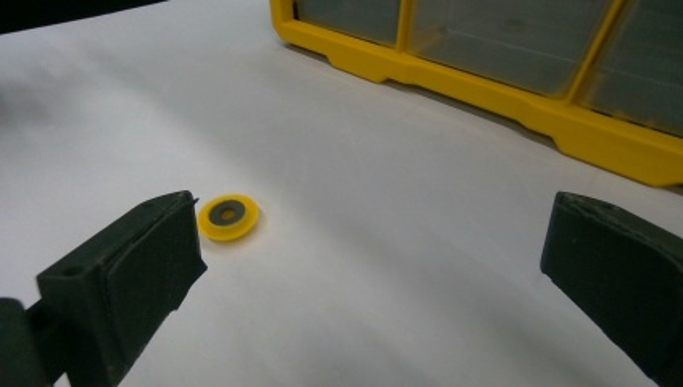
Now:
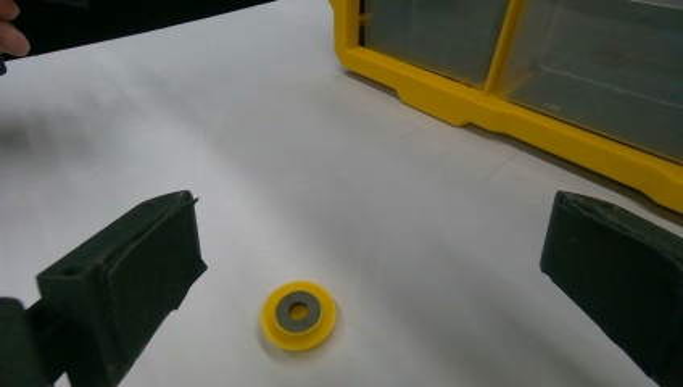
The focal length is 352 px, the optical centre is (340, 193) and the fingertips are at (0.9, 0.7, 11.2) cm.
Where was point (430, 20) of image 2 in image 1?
out of view
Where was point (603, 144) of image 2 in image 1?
[486, 84]
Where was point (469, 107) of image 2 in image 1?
[385, 63]
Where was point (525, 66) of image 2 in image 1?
[434, 30]
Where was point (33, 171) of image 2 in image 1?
out of view
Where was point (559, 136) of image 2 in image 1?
[455, 81]
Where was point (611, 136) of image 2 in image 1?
[493, 77]
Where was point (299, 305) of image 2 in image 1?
[229, 209]
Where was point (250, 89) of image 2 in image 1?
[195, 60]
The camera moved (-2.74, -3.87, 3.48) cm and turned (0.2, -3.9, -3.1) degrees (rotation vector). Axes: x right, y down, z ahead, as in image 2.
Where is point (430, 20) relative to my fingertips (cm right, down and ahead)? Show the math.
Match in image 1: out of view, so can't triangulate
Depth ≈ 23.4 cm
Right of the camera = (x - centre x) · depth / focal length = (430 - 340) · 23.4 / 352 = 6.0 cm
Down from the camera = (y - centre y) · depth / focal length = (20 - 193) · 23.4 / 352 = -11.5 cm
From the fingertips = (right, down, depth) - fingertips = (6.0, -11.5, 23.4) - (0.9, 0.7, 11.2) = (5.1, -12.2, 12.2) cm
Between the fingers? no
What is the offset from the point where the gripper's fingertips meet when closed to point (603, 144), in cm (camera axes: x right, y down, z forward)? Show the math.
Match in image 1: (486, 84)
Lens distortion: small
Without the rotation = (486, 84) rotated by (-0.2, 3.9, 3.1) degrees = (521, 91)
Shift in x = 521 - 603 = -82 px
Pixels from centre = 521 - 340 = 181 px
Depth = (focal length · move right - pixels from centre · move ahead) / shift = (352 · (-2.74) - 181 · 3.48) / (-82) = (-964.48 - 629.88) / (-82) = -1594.36 / (-82) = 19.4 cm
Right of the camera = (x - centre x) · depth / focal length = (603 - 340) · 19.4 / 352 = 14.5 cm
Down from the camera = (y - centre y) · depth / focal length = (144 - 193) · 19.4 / 352 = -2.7 cm
From the fingertips = (right, down, depth) - fingertips = (14.5, -2.7, 19.4) - (0.9, 0.7, 11.2) = (13.6, -3.4, 8.2) cm
Between the fingers? no
